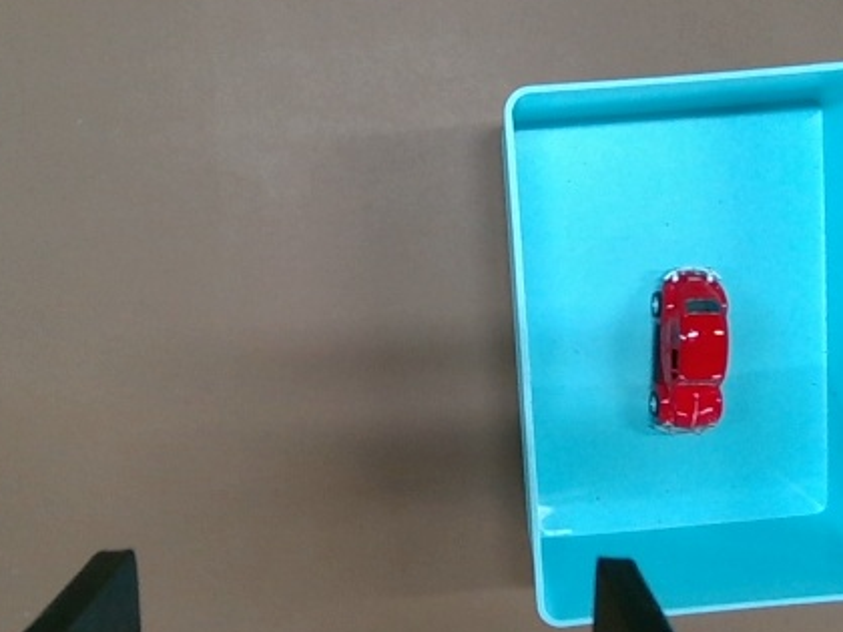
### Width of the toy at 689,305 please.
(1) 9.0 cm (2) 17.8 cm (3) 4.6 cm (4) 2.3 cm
3

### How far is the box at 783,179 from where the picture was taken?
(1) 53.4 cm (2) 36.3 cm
1

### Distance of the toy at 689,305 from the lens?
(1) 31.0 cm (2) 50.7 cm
2

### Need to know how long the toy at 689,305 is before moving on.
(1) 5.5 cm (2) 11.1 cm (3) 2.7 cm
2

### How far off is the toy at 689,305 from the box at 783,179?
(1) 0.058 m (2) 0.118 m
2

